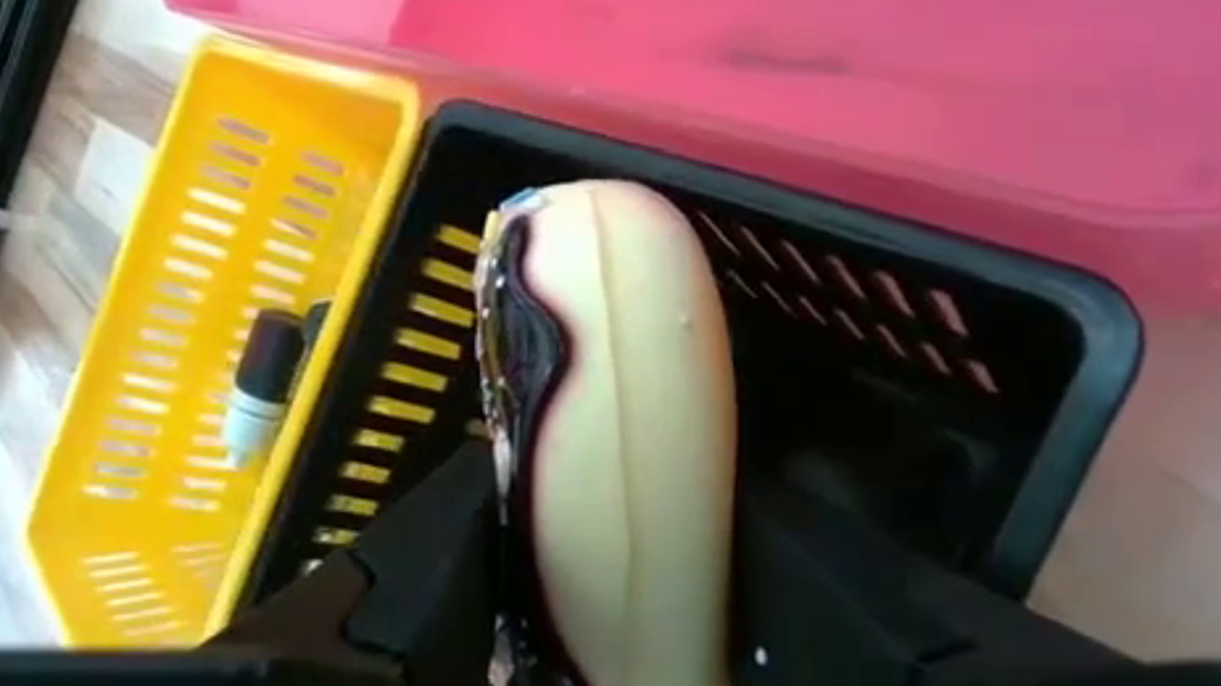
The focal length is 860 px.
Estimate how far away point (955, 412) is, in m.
0.134
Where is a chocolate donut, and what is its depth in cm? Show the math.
Pixel: (605, 476)
Edges: (496, 495), (733, 487)
Size in the image = √((733 − 496)² + (495 − 487)²) = 237 px
Physical size ≈ 2.5 cm
Depth = focal length × physical size / size in the image = 860 × 2.5 / 237 = 9.1 cm
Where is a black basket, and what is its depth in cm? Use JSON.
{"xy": [998, 370], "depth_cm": 10.9}
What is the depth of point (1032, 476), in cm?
8.3
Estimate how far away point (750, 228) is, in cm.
11.2
